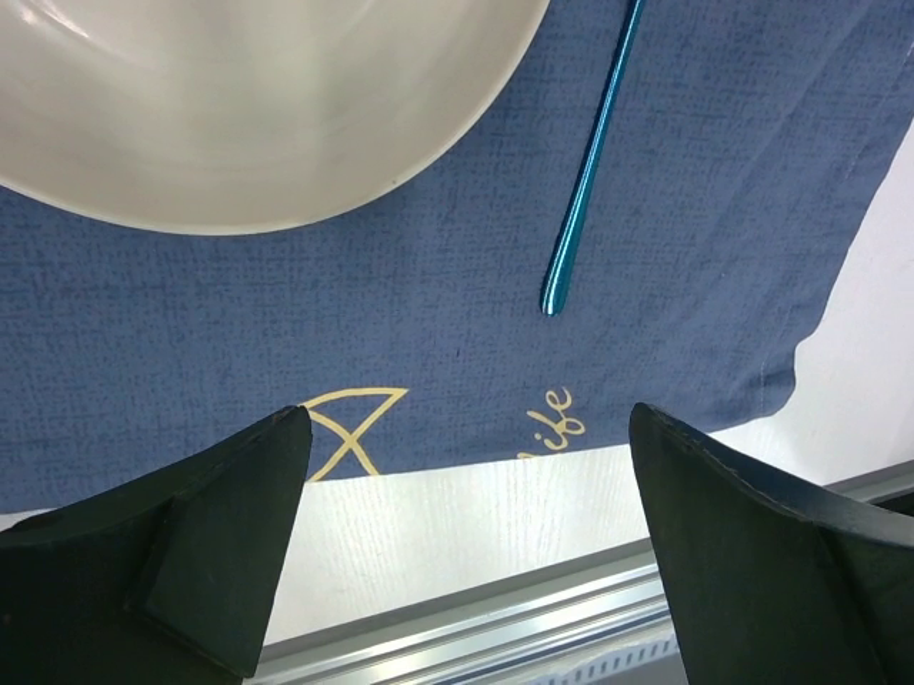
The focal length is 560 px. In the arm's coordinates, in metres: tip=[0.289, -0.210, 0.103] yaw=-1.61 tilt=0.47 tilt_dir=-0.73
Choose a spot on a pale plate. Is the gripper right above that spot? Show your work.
Pale plate: pixel (244, 99)
Spot straight below the gripper: (404, 292)
Error right in the picture ≈ -0.046 m
Error up in the picture ≈ 0.073 m
Picture right, in the arm's axes = (cos(yaw), sin(yaw)) = (cos(-1.61), sin(-1.61)) = (-0.039, -0.999)
Picture up, in the arm's axes = (-sin(yaw), cos(yaw)) = (0.999, -0.039)
Move = error right × picture right + error up × picture up = -0.046 × (-0.039, -0.999) + 0.073 × (0.999, -0.039) = (0.075, 0.043) m
Goal = tip + move = (0.289, -0.210) + (0.075, 0.043) = (0.364, -0.167) m
Length of the move = √(0.075² + 0.043²) = 0.086 m
Lined up (within 0.02 m)? 0.086 ≥ 0.02, so no
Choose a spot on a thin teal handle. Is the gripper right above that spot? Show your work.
Thin teal handle: pixel (589, 173)
Spot straight below the gripper: (404, 292)
Error right in the picture ≈ 0.074 m
Error up in the picture ≈ 0.041 m
Picture right, in the arm's axes = (cos(yaw), sin(yaw)) = (cos(-1.61), sin(-1.61)) = (-0.039, -0.999)
Picture up, in the arm's axes = (-sin(yaw), cos(yaw)) = (0.999, -0.039)
Move = error right × picture right + error up × picture up = 0.074 × (-0.039, -0.999) + 0.041 × (0.999, -0.039) = (0.038, -0.076) m
Goal = tip + move = (0.289, -0.210) + (0.038, -0.076) = (0.327, -0.286) m
Length of the move = √(0.038² + (-0.076)²) = 0.085 m
Lined up (within 0.02 m)? 0.085 ≥ 0.02, so no
